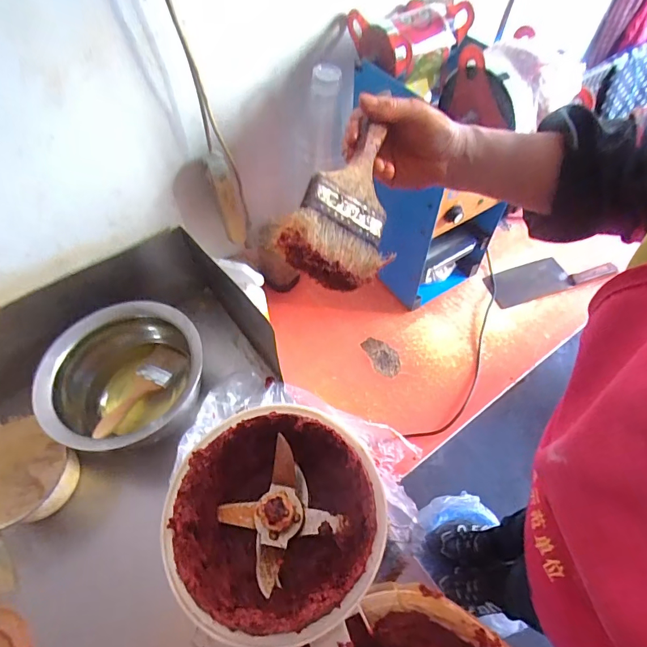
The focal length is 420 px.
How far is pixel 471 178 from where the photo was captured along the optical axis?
0.387 metres

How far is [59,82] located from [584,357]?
2.278 feet

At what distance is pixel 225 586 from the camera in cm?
39.2

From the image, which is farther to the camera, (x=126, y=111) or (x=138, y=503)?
(x=138, y=503)

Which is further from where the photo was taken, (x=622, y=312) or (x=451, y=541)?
(x=451, y=541)

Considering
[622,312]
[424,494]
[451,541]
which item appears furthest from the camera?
[424,494]

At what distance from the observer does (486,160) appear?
37.8 cm

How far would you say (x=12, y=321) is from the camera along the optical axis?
705 millimetres

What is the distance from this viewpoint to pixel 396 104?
340mm

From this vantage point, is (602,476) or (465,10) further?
(465,10)

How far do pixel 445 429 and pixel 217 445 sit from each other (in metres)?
0.492

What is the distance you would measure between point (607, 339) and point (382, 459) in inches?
20.30

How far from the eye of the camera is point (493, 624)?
3.320 feet

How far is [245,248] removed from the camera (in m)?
0.838

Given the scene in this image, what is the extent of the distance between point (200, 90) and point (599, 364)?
0.631m

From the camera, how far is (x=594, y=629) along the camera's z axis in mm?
450

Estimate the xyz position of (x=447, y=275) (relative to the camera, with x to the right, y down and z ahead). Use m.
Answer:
(0.290, -0.113, 0.971)

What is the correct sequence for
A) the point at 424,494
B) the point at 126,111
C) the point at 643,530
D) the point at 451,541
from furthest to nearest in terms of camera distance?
the point at 424,494
the point at 451,541
the point at 126,111
the point at 643,530

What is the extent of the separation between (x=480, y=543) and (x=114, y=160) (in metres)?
1.132

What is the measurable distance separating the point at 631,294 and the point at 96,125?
2.230 feet

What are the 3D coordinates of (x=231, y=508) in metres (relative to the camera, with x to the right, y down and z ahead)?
(-0.101, 0.204, 0.458)

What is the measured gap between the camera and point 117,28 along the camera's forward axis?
55.0cm

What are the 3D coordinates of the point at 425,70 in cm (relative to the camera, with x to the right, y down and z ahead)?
(17.5, -43.6, 71.6)
